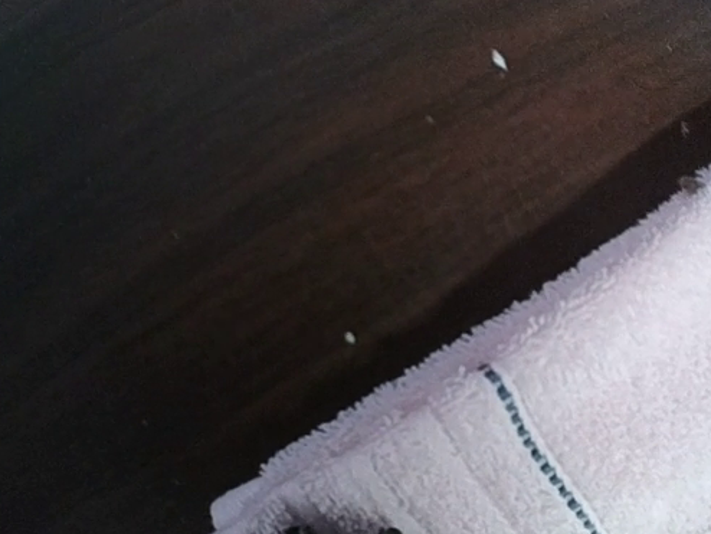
Q1. What's the camera's distance to the spot at pixel (159, 481)? A rough figure will do.
A1. 0.10 metres.

Q2. How far is the spot at pixel (533, 416) from where the picture was taken? A rough figure will do.
A2. 0.09 metres.

Q3. Give the depth of the spot at pixel (232, 372) relative to the camera. A rough figure will do.
A3. 0.10 metres.

Q4. How far is the spot at pixel (491, 134) from me, looking through this camera? A rough figure will do.
A4. 0.11 metres.

Q5. The spot at pixel (621, 524) — depth? A rough figure will do.
A5. 0.09 metres.

Q6. Range to the spot at pixel (36, 297)? A rough figure will do.
A6. 0.10 metres.

Q7. How much distance separates the camera from the spot at pixel (20, 402)? A rough figure will do.
A7. 0.10 metres.

Q8. how far apart the spot at pixel (159, 481) and the spot at pixel (533, 416)
A rough figure will do.
A8. 0.08 metres.

